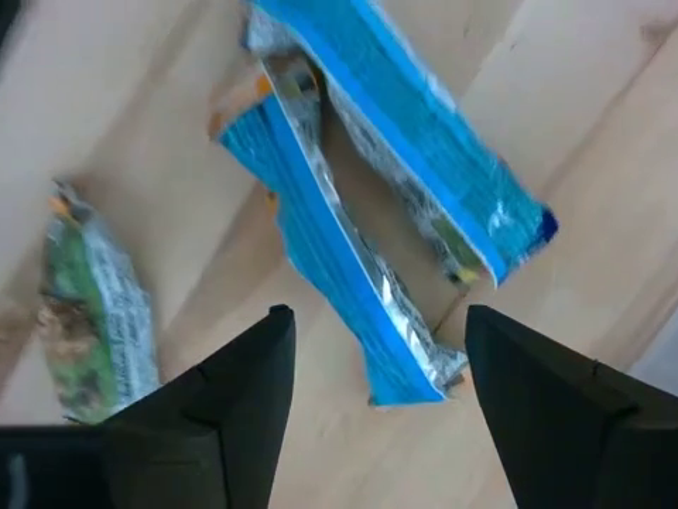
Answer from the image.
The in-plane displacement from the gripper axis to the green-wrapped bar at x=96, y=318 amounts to 95 millimeters to the left and 20 millimeters down.
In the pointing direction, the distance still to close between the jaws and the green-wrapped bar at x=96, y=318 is 41 millimeters.
